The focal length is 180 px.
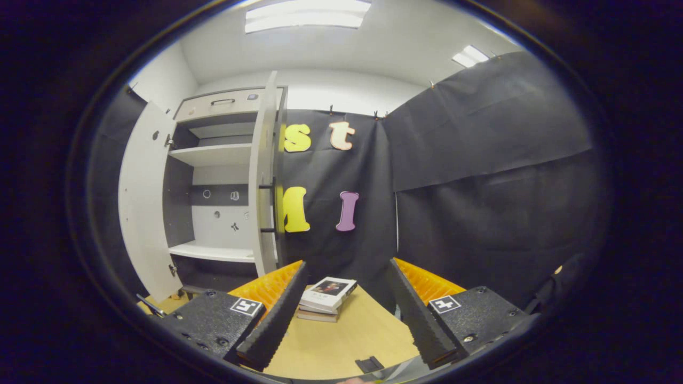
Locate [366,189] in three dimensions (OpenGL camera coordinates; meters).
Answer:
(0.164, 0.050, -1.137)

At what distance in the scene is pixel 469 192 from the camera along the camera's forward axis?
2.088ft

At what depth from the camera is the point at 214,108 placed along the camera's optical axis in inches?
17.68

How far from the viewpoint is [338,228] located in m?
1.065

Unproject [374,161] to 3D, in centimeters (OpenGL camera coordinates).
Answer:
(22.4, 27.4, -116.4)

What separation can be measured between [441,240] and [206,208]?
4.053ft

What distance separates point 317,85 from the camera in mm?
1318

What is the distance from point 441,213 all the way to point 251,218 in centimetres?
86.1

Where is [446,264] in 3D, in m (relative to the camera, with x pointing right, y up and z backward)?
(0.560, -0.420, -0.731)

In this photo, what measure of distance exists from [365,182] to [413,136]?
1.547 feet

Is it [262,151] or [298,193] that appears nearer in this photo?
[262,151]

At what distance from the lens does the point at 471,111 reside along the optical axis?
0.551 meters

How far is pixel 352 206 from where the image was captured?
1.097m

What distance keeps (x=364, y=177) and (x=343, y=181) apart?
0.504 ft

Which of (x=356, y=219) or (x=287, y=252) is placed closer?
(x=287, y=252)

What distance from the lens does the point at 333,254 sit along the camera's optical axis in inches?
41.44

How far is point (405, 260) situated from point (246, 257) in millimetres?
979

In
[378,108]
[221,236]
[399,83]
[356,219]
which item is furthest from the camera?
[399,83]

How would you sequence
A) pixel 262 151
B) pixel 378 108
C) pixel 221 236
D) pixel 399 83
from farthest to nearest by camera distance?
pixel 399 83
pixel 378 108
pixel 221 236
pixel 262 151

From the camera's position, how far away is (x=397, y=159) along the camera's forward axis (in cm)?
110.5

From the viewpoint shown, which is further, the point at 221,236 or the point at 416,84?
the point at 416,84

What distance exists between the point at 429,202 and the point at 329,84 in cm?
151.4

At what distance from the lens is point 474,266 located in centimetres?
57.1
